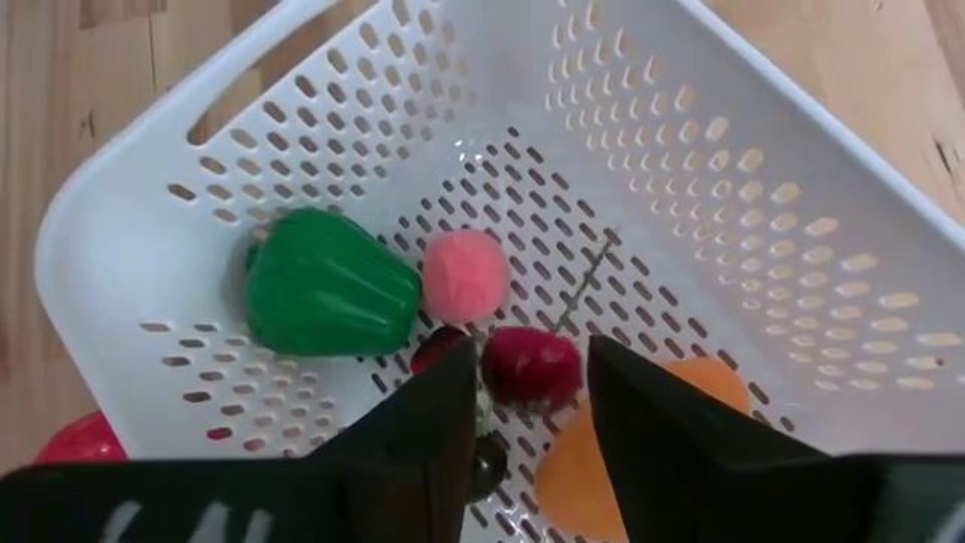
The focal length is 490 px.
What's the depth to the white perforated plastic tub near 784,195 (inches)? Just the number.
4.5
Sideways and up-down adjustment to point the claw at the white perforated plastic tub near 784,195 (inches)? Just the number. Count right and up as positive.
[2.3, 1.3]
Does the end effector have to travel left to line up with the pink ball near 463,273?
yes
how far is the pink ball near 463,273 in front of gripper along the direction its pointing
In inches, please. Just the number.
2.1
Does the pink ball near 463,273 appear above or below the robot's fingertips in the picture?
above
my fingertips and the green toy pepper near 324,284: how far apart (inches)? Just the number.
2.9
